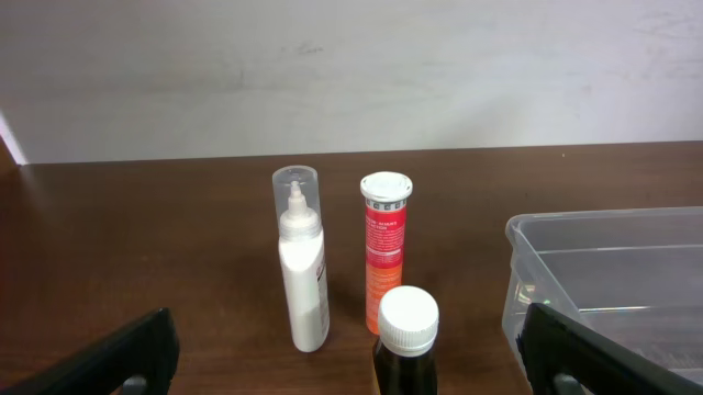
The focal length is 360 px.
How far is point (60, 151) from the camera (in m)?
0.613
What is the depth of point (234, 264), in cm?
38.0
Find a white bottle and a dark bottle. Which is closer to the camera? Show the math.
White bottle: pixel (301, 246), depth ≈ 24.2 cm
Dark bottle: pixel (409, 312), depth ≈ 17.5 cm
Compare the depths: 17.5 < 24.2
Closer: dark bottle
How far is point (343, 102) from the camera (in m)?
0.585
